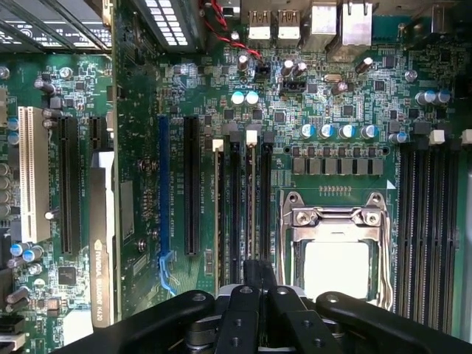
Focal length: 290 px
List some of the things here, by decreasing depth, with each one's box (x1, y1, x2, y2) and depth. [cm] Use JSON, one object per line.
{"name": "cylindrical capacitor", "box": [6, 286, 30, 304], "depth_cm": 19.4}
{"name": "black RAM slot", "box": [184, 117, 201, 256], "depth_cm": 19.1}
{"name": "cylindrical capacitor", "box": [22, 246, 44, 263], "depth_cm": 19.0}
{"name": "cylindrical capacitor", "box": [389, 132, 408, 144], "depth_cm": 18.7}
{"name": "black RAM slot", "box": [58, 118, 80, 254], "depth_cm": 18.7}
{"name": "cylindrical capacitor", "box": [300, 124, 315, 139], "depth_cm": 18.6}
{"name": "cylindrical capacitor", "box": [339, 125, 355, 139], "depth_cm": 18.6}
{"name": "cylindrical capacitor", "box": [361, 125, 378, 139], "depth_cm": 18.6}
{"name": "cylindrical capacitor", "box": [319, 124, 334, 139], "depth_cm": 18.6}
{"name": "cylindrical capacitor", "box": [415, 90, 436, 105], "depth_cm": 18.5}
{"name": "cylindrical capacitor", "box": [433, 90, 451, 105], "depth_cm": 18.5}
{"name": "cylindrical capacitor", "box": [231, 91, 245, 105], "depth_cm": 18.4}
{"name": "cylindrical capacitor", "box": [246, 91, 259, 106], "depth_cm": 18.3}
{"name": "cylindrical capacitor", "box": [355, 57, 373, 74], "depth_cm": 18.3}
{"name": "cylindrical capacitor", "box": [331, 81, 348, 95], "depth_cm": 18.2}
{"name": "cylindrical capacitor", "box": [280, 60, 294, 77], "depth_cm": 18.1}
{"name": "cylindrical capacitor", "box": [34, 79, 55, 95], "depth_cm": 18.0}
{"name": "cylindrical capacitor", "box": [293, 62, 308, 77], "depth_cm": 17.9}
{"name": "cylindrical capacitor", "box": [237, 55, 249, 72], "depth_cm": 17.9}
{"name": "beige PCI slot", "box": [18, 107, 51, 243], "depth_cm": 17.9}

